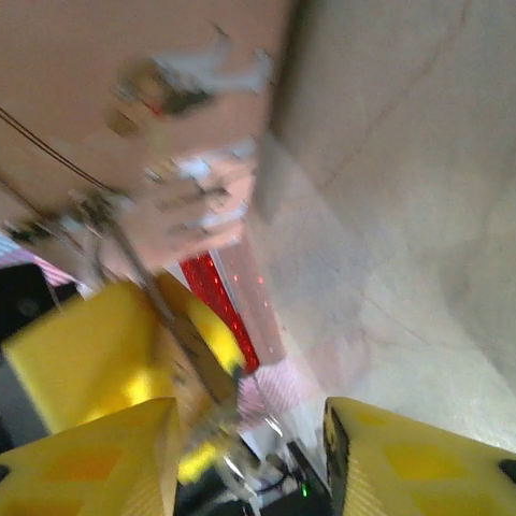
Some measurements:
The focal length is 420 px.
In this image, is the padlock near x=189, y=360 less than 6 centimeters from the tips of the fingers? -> yes
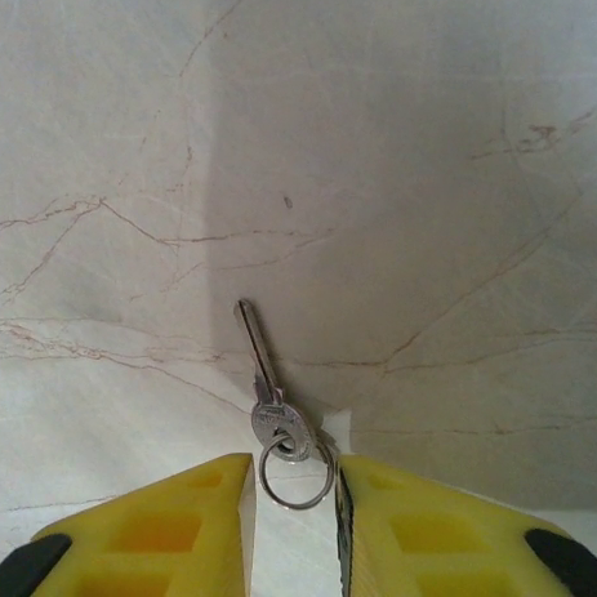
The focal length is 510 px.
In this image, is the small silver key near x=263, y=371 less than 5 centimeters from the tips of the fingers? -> yes
